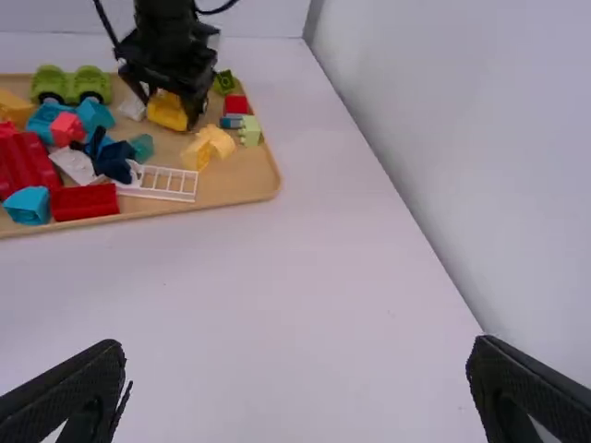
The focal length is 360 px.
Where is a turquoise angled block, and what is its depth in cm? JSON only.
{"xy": [28, 206], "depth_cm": 36.1}
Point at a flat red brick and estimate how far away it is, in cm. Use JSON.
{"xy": [86, 202], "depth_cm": 38.9}
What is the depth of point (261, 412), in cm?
33.6
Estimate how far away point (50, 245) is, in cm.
38.0
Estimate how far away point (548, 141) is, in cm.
36.6
